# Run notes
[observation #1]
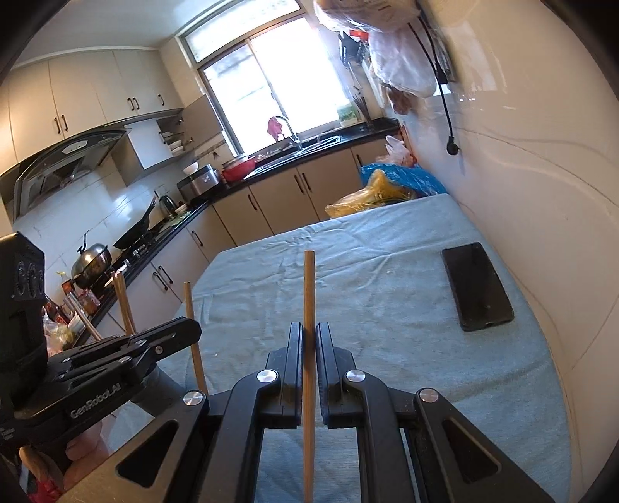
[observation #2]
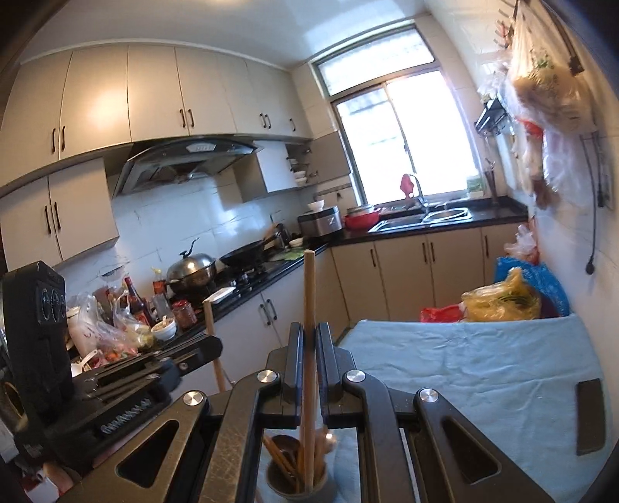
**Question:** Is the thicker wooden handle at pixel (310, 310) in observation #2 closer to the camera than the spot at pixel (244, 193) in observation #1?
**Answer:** yes

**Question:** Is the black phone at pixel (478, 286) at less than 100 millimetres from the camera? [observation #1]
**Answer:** no

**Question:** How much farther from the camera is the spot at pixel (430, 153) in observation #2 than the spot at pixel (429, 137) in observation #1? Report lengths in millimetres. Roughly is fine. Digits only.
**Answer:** 907

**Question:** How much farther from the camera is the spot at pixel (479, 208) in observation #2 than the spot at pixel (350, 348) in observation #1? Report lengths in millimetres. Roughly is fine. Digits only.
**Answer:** 1030

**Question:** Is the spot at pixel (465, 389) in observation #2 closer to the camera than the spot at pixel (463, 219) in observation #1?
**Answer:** yes

